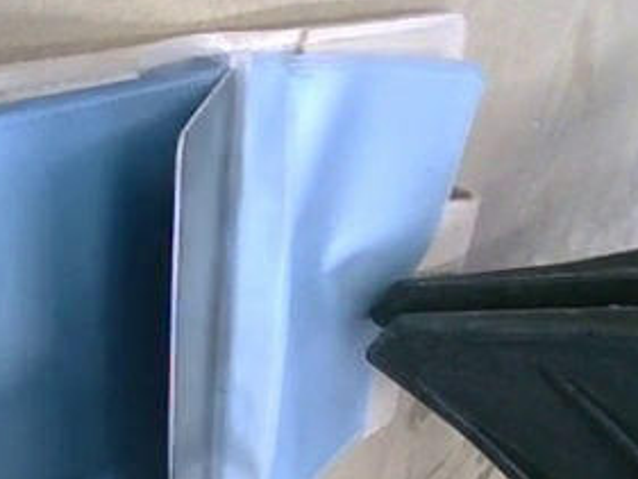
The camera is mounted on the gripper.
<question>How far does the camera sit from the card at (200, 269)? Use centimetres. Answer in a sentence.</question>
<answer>The z-distance from the camera to the card at (200, 269) is 17.1 cm.</answer>
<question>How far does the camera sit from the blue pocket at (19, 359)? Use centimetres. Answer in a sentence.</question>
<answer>The z-distance from the camera to the blue pocket at (19, 359) is 14.3 cm.</answer>
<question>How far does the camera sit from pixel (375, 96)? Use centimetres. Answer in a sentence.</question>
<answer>The z-distance from the camera to pixel (375, 96) is 19.7 cm.</answer>
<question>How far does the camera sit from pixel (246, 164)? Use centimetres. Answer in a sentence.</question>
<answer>The z-distance from the camera to pixel (246, 164) is 17.3 cm.</answer>
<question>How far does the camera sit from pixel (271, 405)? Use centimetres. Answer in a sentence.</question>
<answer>The z-distance from the camera to pixel (271, 405) is 19.9 cm.</answer>
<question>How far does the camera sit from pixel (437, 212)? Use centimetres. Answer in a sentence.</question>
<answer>The z-distance from the camera to pixel (437, 212) is 22.6 cm.</answer>
